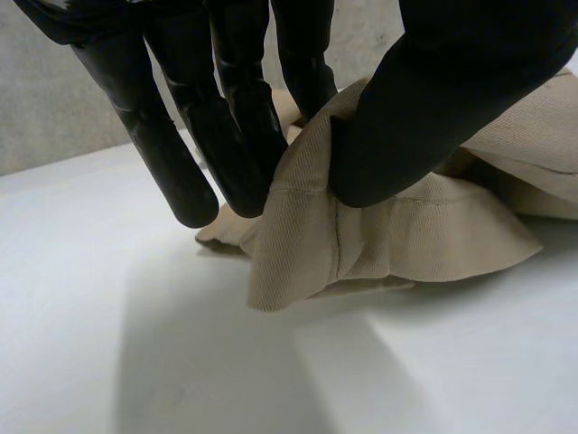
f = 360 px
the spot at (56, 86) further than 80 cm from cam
No.
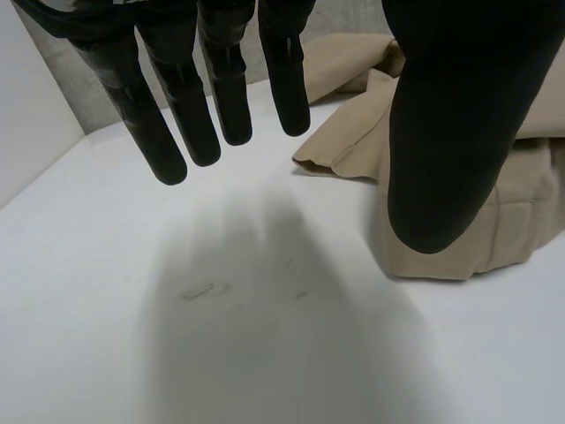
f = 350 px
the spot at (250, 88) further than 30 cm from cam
Yes.
